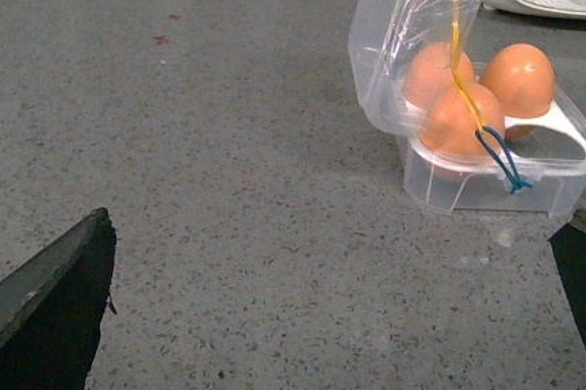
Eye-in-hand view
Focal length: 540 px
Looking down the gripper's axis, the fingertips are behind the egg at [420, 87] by 5.9 inches.
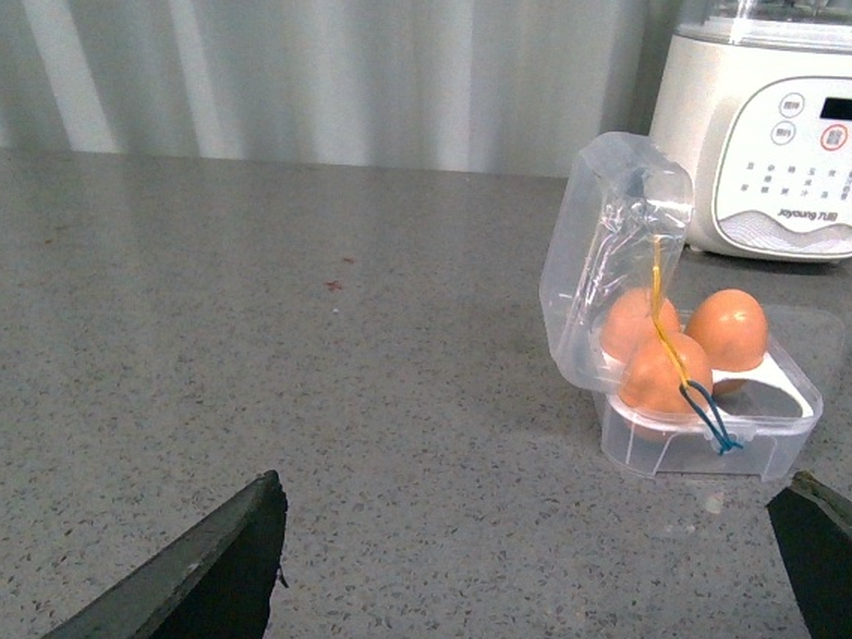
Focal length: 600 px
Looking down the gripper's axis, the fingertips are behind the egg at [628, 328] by 5.8 inches.
